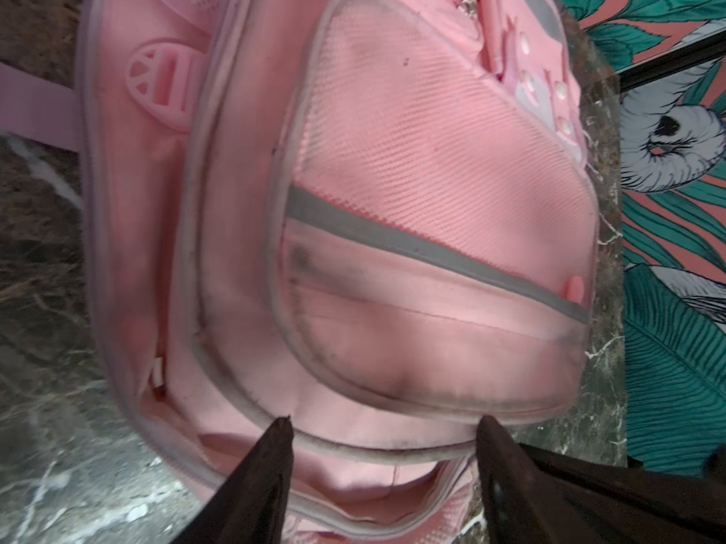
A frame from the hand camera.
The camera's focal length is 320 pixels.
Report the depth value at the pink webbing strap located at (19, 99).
12.9 centimetres

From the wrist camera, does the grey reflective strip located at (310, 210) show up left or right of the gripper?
left

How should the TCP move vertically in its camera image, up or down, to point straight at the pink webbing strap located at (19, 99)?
up

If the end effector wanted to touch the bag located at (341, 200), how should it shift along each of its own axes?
1.2 centimetres left / 5.5 centimetres up / 3.9 centimetres forward

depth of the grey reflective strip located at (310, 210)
9.9 centimetres

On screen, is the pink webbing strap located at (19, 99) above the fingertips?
yes

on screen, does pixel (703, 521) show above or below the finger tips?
below

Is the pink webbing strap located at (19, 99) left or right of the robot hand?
left

